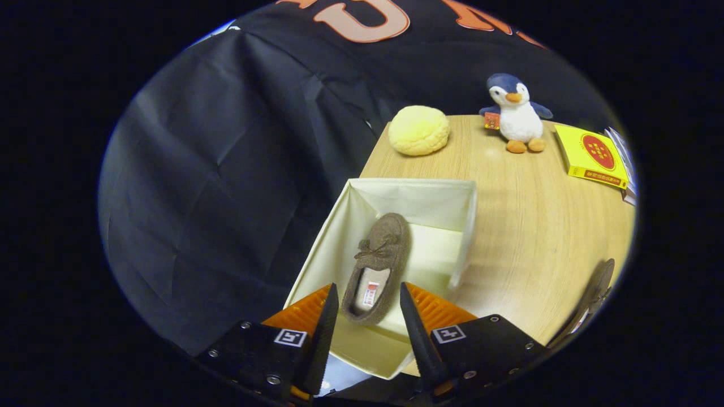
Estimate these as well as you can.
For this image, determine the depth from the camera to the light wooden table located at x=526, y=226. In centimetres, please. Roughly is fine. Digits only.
25
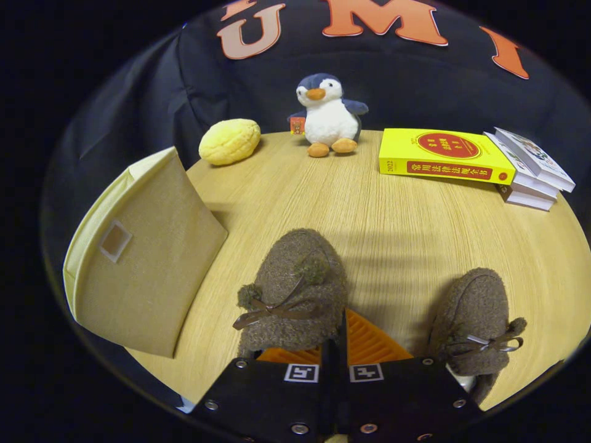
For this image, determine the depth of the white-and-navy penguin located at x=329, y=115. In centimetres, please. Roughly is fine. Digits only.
37
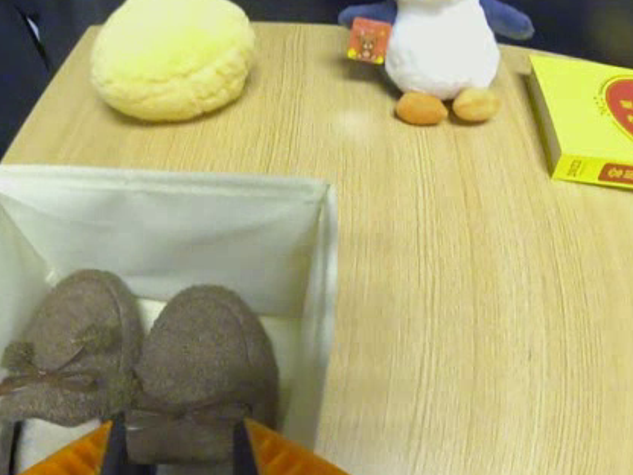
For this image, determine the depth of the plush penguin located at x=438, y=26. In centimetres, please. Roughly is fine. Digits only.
43
